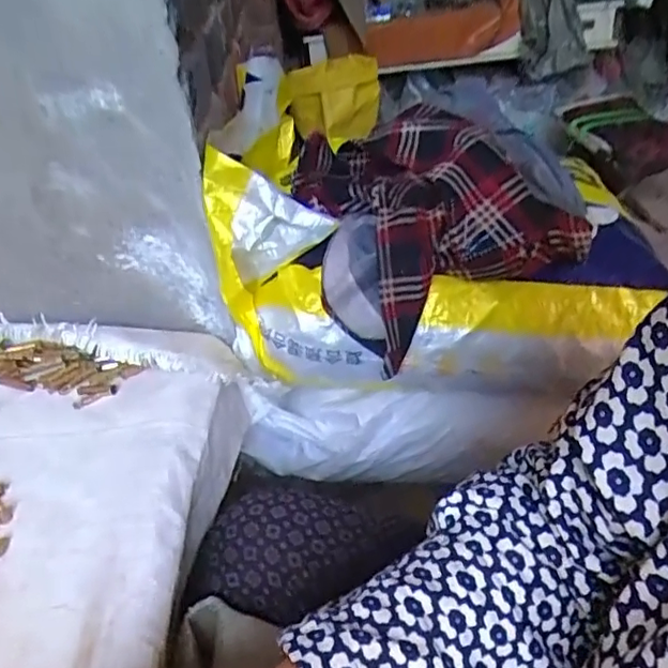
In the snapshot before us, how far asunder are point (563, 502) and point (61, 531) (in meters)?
0.339

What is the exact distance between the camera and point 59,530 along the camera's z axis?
1.452ft

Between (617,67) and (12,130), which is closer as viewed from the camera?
(12,130)

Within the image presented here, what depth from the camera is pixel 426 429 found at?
65.7 centimetres

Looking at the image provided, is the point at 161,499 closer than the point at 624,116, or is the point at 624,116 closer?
the point at 161,499

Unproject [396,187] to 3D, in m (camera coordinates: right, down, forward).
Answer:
(0.058, -0.134, 0.572)

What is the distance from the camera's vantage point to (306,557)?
0.433 meters

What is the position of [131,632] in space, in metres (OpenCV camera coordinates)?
(-0.122, 0.179, 0.374)

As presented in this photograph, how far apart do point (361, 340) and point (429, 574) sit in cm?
27.2

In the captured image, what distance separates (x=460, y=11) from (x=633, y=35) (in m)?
0.588

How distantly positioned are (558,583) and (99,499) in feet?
1.038

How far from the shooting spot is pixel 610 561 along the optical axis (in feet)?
1.035

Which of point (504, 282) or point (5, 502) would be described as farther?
point (504, 282)

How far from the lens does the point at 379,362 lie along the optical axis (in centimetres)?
58.8

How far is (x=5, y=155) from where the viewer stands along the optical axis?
48.3 centimetres

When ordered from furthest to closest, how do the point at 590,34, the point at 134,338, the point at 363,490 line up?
the point at 590,34, the point at 363,490, the point at 134,338

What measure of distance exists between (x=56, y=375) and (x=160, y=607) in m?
0.266

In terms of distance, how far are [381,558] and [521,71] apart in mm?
1965

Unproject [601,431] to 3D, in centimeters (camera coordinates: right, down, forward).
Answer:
(12.4, 4.5, 28.8)

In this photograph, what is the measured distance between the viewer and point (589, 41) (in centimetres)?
201.3

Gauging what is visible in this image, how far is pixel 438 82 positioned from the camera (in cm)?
215.9

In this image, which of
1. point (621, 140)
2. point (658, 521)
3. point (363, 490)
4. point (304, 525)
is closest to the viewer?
point (658, 521)

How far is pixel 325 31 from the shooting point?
6.774 ft
